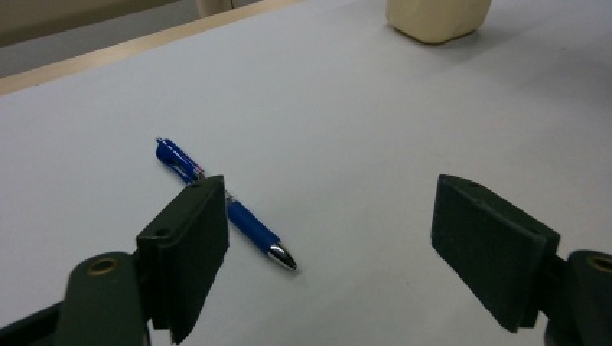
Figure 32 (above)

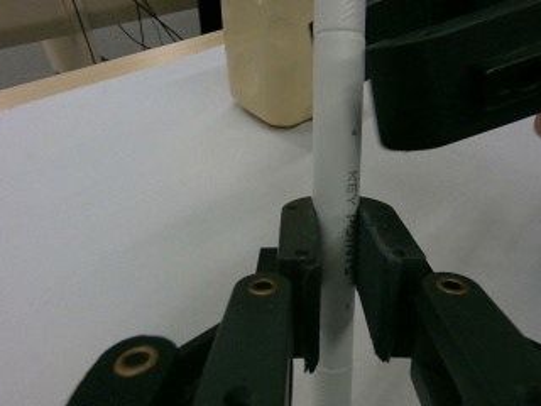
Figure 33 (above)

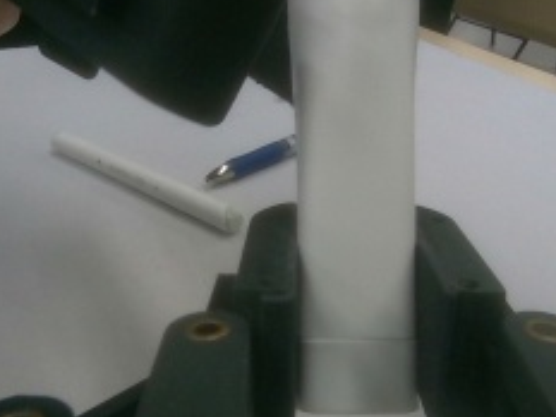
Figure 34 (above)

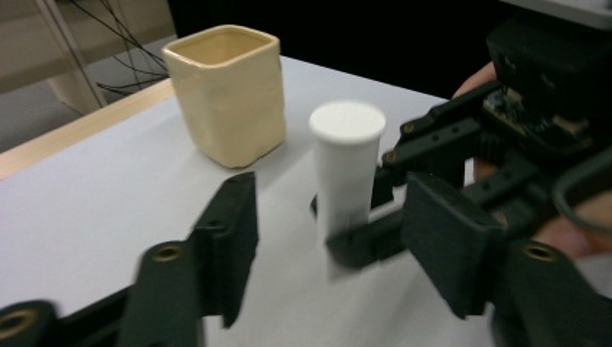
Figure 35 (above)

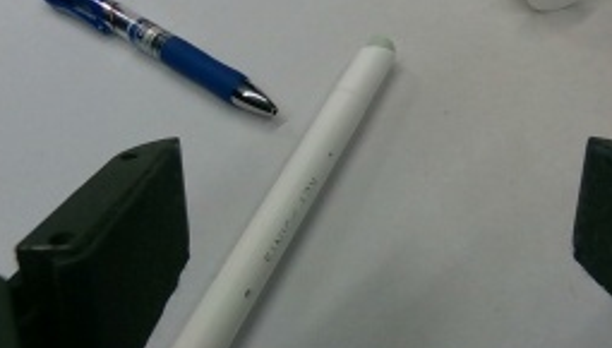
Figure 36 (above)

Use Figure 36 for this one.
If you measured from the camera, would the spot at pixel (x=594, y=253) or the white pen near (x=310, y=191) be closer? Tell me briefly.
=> The spot at pixel (x=594, y=253), I think.
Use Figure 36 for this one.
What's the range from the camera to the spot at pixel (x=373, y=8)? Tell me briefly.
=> Roughly 206 mm.
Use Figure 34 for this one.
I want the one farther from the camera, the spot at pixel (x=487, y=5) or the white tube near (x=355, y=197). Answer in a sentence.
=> That would be the spot at pixel (x=487, y=5).
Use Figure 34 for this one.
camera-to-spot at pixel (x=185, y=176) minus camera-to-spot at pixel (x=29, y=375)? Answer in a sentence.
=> The spot at pixel (x=185, y=176) is farther by 117 mm.
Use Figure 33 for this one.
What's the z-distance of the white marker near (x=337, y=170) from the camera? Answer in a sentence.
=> It's about 83 mm away.
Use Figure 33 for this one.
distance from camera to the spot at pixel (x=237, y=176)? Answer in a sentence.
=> It's roughly 278 mm from the lens.
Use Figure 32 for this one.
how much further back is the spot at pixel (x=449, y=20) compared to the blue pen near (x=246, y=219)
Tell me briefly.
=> By about 116 mm.
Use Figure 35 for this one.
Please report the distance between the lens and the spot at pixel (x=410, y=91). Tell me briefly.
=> Roughly 430 mm.
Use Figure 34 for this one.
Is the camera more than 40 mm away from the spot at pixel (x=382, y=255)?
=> Yes.
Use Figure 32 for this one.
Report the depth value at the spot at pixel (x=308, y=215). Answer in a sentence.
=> It's about 192 mm away.
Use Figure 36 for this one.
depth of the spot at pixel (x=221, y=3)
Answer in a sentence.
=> It's about 221 mm away.
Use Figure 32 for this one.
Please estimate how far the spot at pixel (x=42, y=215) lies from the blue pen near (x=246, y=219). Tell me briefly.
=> Just about 140 mm.
